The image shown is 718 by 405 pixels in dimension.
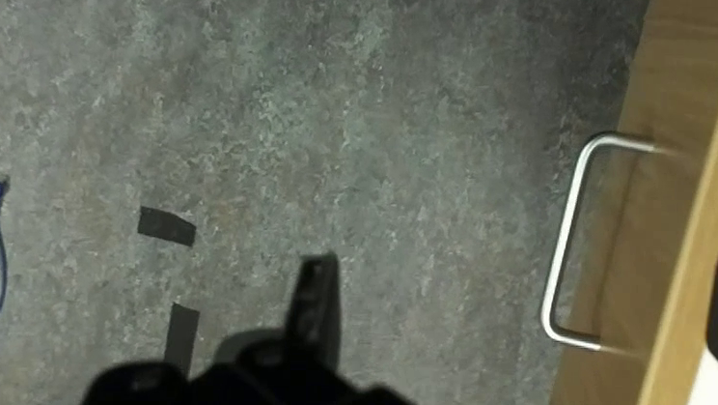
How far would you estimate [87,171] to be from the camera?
1214mm

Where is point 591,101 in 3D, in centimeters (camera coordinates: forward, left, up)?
(105.1, -34.9, 15.3)

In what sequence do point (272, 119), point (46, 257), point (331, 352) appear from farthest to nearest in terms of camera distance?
point (46, 257)
point (272, 119)
point (331, 352)

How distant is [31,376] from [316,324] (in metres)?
1.362

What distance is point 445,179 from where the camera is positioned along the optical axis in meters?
1.114

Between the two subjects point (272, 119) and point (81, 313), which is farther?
point (81, 313)

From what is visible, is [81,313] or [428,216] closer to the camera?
[428,216]

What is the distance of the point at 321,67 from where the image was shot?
1.108 m

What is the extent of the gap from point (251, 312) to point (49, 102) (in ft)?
1.589

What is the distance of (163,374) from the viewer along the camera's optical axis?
11.1cm

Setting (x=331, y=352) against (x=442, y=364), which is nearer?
(x=331, y=352)

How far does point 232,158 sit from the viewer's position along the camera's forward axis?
3.826 ft

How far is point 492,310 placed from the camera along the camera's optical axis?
1.147 meters

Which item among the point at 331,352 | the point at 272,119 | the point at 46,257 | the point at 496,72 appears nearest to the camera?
the point at 331,352

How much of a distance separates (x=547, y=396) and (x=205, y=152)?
69.4cm

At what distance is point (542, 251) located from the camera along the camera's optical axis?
111.2 cm

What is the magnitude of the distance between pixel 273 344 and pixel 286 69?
3.382 ft

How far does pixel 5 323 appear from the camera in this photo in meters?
1.305

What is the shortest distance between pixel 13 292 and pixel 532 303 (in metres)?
0.908

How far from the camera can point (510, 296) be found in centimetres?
113.7

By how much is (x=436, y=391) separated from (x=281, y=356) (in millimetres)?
1127

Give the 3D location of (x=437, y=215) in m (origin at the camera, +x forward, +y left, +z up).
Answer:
(1.128, -0.126, -0.020)

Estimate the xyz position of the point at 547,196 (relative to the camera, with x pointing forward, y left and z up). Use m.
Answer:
(1.092, -0.294, 0.009)
